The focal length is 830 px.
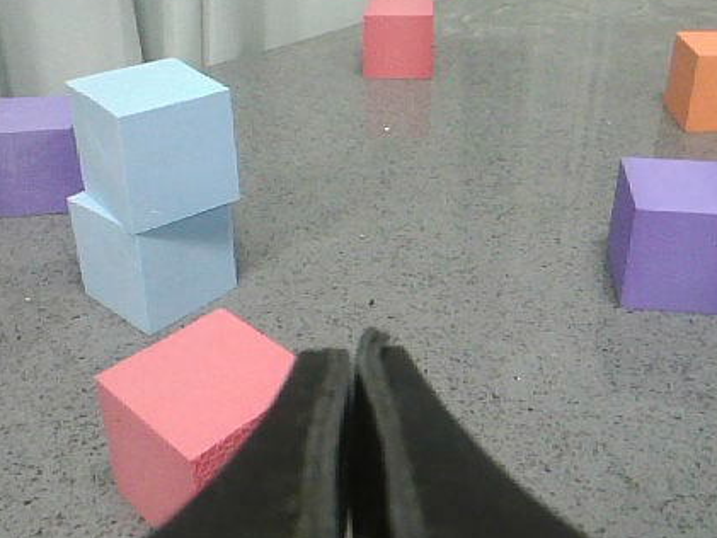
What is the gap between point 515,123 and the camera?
0.66 meters

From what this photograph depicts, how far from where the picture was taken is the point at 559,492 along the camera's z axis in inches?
13.54

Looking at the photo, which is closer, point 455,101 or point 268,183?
point 268,183

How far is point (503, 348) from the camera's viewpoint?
42.2 centimetres

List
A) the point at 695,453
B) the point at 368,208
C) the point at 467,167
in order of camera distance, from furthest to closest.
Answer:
the point at 467,167
the point at 368,208
the point at 695,453

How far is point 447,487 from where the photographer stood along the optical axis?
3.18 inches

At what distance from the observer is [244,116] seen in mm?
678

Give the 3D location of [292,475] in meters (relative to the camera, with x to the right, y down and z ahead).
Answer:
(-0.007, 0.020, 0.084)

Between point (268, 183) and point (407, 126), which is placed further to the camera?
point (407, 126)

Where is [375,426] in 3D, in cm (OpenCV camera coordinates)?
(0.2, 1.8, 9.8)

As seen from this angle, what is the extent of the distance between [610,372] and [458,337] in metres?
0.07

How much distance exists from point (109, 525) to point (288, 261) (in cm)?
19.8

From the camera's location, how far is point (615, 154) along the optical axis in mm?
611

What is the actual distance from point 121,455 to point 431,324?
177 mm

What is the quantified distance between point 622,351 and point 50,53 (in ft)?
1.74

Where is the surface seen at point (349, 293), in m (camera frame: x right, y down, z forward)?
(-0.005, 0.014, 0.463)

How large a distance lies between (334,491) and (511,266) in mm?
407

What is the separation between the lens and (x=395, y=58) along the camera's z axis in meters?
0.74

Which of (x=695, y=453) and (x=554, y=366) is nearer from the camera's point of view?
(x=695, y=453)

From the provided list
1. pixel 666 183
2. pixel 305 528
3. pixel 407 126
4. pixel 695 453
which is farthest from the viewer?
pixel 407 126

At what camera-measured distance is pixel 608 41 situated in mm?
834

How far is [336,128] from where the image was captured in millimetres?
657

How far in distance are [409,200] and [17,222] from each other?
253mm
